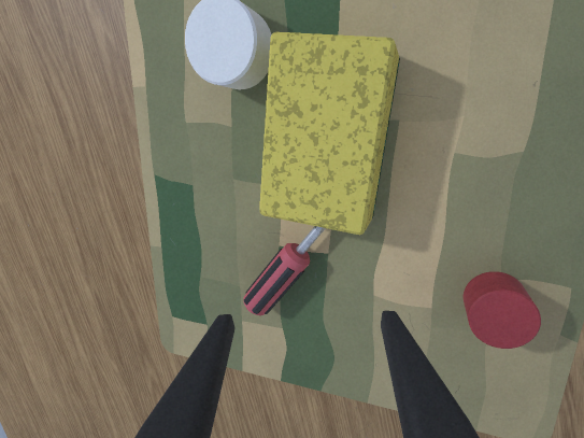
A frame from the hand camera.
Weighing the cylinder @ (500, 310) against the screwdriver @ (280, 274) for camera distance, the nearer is the cylinder.
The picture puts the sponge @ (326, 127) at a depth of 0.186 m.
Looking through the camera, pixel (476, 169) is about 0.197 m away.
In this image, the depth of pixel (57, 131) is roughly 0.317 m.
